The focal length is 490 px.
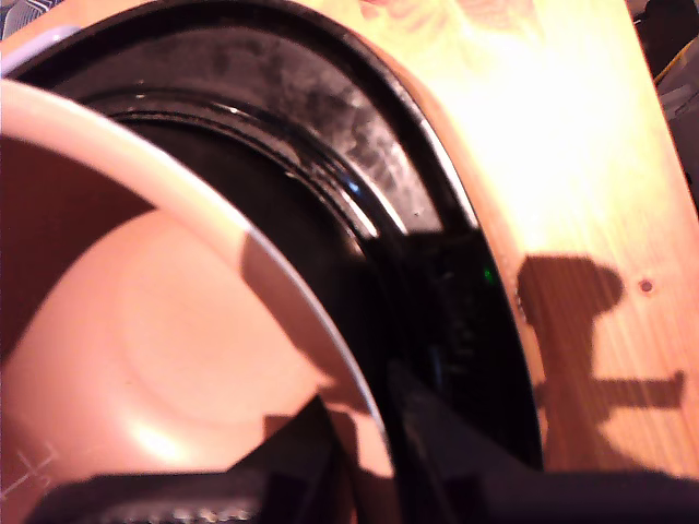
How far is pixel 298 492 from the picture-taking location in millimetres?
70

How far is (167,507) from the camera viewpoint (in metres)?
0.05

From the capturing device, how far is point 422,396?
0.350 ft

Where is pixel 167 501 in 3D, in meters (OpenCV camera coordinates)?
(-0.021, 0.027, 0.055)

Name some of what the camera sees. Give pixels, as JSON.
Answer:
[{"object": "pot", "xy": [141, 329]}]

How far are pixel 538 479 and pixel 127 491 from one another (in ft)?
0.15

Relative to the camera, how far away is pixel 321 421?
0.10 metres

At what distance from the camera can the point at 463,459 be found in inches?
3.21

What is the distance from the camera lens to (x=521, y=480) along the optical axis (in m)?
0.06

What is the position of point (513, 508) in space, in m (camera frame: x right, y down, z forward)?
(0.017, 0.026, 0.052)

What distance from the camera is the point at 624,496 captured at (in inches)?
2.09

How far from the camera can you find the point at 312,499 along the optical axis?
0.08 meters
